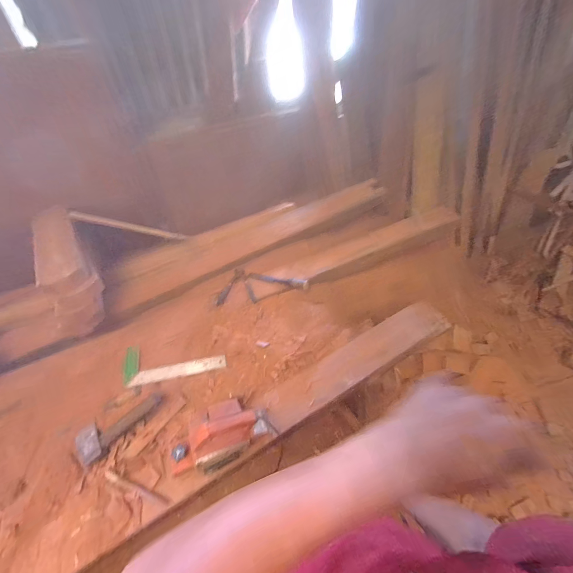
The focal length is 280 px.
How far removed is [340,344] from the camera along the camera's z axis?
3.284ft

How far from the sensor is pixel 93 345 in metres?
1.017

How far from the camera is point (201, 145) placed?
158.1 cm

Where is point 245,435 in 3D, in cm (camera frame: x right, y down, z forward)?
(-11.0, 39.4, 74.8)

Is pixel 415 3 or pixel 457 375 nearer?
pixel 415 3

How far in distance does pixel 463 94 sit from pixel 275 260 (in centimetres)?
132.4

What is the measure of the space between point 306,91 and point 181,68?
2.088ft

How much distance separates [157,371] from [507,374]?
1.904 metres

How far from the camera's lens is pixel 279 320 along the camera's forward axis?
1.029m

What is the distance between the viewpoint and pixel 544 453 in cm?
155.0

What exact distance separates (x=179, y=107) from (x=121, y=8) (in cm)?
39.6

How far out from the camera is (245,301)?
105.0cm

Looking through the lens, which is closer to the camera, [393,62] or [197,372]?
[197,372]

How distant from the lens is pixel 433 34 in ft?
4.028

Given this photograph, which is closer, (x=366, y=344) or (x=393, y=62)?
(x=366, y=344)

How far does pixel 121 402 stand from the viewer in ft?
2.801

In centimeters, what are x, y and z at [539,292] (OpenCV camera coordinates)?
(176.6, 4.4, 197.7)

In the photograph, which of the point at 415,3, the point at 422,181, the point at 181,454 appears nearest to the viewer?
the point at 181,454

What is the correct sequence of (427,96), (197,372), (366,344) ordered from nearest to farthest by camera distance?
(197,372) → (366,344) → (427,96)

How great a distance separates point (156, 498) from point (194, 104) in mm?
1707

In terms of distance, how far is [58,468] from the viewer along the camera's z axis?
78.0 cm

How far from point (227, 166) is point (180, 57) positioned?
0.532 metres

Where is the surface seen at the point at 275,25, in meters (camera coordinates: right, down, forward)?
(-0.068, -1.613, 1.751)
